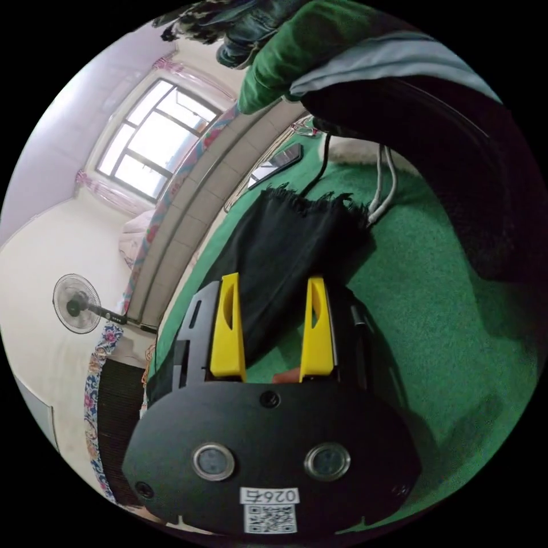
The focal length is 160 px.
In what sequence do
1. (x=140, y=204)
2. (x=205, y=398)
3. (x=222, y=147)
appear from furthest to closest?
1. (x=140, y=204)
2. (x=222, y=147)
3. (x=205, y=398)

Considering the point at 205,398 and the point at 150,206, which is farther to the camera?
the point at 150,206

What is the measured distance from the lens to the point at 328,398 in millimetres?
45

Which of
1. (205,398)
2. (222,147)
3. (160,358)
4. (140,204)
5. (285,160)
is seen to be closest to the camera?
(205,398)

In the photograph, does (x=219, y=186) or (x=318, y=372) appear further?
(x=219, y=186)

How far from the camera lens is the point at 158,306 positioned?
52.81 inches

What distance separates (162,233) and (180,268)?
1.108 feet

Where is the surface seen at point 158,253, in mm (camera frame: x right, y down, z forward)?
(-957, -212, 1116)

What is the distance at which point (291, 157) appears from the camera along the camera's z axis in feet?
1.113

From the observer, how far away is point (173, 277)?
1.277 m

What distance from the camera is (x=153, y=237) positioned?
3.381 ft

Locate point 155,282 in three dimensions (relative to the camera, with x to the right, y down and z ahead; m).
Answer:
(-1.078, 0.029, 1.226)

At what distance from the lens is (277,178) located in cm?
35.9

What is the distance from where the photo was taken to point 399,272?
111 millimetres

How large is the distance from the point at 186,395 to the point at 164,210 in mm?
1331

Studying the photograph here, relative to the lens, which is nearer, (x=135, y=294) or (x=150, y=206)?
(x=135, y=294)

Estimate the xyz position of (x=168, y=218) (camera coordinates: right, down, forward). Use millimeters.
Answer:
(-805, -456, 1011)

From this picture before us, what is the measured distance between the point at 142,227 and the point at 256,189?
7.452 ft

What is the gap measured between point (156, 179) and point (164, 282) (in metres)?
2.304

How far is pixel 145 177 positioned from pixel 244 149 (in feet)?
8.244

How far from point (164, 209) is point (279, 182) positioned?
1072 mm

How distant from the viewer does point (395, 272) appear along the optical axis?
11.4cm

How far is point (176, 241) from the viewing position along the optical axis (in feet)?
3.715
